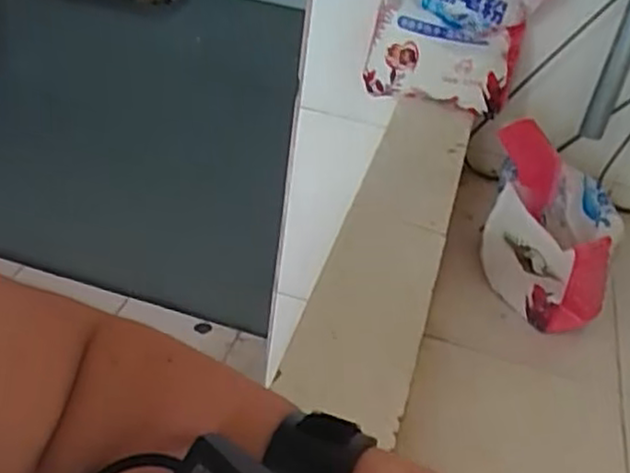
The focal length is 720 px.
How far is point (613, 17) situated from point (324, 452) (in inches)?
33.42

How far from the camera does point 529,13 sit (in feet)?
3.080

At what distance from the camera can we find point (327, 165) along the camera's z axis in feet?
4.143

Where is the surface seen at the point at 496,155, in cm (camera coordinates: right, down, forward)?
(27.9, -12.3, 111.3)

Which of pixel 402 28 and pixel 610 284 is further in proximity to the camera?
pixel 402 28

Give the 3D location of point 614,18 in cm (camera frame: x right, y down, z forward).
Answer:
(38.8, -28.2, 94.6)

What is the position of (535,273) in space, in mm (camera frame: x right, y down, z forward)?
(255, 43, 837)

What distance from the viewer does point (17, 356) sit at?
0.967 feet

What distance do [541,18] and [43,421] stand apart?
878 mm

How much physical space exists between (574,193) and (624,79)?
21.8 centimetres

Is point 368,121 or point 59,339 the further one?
point 368,121

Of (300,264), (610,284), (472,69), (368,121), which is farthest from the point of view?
(300,264)

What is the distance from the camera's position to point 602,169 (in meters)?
1.090

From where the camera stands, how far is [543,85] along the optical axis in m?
1.026

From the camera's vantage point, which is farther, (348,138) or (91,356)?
(348,138)

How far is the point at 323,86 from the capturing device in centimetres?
111.5

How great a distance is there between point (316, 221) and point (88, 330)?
1072 mm

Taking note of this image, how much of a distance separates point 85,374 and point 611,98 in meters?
0.925

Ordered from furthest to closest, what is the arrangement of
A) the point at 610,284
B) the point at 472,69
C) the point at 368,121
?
the point at 368,121 > the point at 472,69 > the point at 610,284

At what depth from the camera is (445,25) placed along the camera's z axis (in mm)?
919

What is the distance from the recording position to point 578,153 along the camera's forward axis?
3.559ft

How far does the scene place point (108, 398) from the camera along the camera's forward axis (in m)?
0.295

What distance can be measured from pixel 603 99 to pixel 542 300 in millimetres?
344
